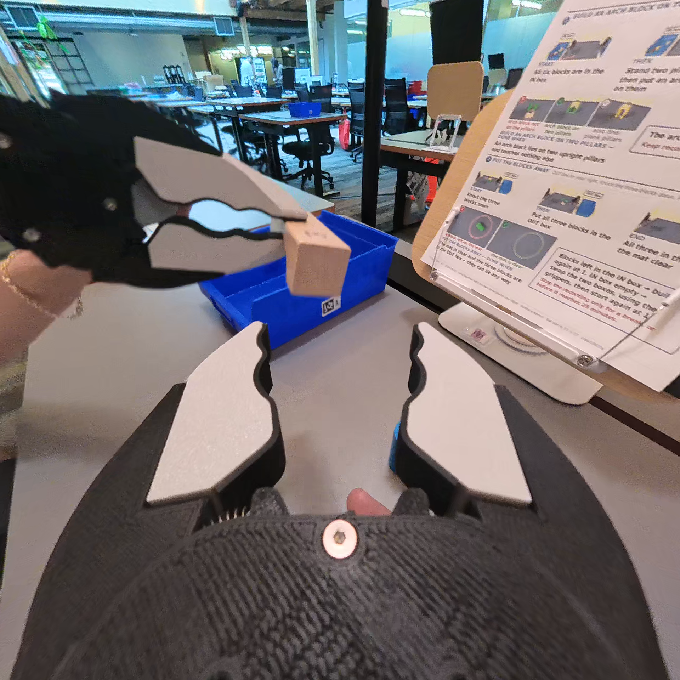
Compute the depth of the blue bin at (x=283, y=315) in camera coordinates.
A. 41 centimetres
B. 78 centimetres
A. 41 centimetres
Can you measure the bench at (x=331, y=397) to pixel (x=257, y=249)?
A. 15 centimetres
B. 24 centimetres
B. 24 centimetres
Which of the two, the bench at (x=331, y=397) or pixel (x=72, y=182), is further from the camera?
A. the bench at (x=331, y=397)
B. pixel (x=72, y=182)
A. the bench at (x=331, y=397)
